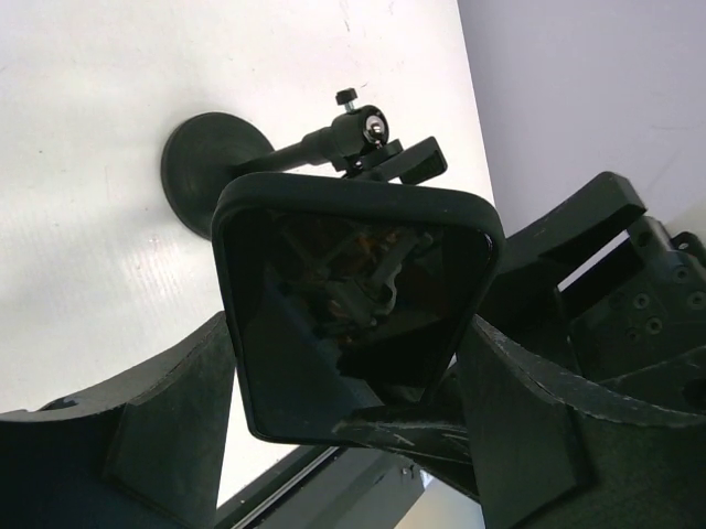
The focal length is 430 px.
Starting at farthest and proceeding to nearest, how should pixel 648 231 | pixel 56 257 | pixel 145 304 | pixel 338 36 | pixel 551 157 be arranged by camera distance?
1. pixel 551 157
2. pixel 338 36
3. pixel 145 304
4. pixel 56 257
5. pixel 648 231

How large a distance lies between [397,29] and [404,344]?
1.834ft

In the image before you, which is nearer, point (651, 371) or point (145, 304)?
point (651, 371)

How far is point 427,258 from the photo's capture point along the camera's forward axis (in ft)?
0.364

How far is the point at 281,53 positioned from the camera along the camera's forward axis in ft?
1.409

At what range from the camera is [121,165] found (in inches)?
12.45

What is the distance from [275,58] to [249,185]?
0.380 meters

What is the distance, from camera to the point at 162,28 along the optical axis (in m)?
0.343

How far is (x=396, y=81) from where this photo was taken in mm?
567

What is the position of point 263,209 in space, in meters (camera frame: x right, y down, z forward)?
(-0.021, -0.014, 0.099)

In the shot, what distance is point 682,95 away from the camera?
59.0 cm

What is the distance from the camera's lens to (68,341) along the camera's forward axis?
287 mm

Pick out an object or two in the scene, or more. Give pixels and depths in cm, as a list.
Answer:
- phone stand (215, 165): 35.5 cm
- table (99, 88): 30.7 cm

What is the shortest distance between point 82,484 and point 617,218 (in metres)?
0.171

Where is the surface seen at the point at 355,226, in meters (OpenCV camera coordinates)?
(0.000, -0.011, 0.103)

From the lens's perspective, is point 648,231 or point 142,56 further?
point 142,56

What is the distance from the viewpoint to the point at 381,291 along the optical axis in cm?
11.9

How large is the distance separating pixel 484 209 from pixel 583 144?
692 mm
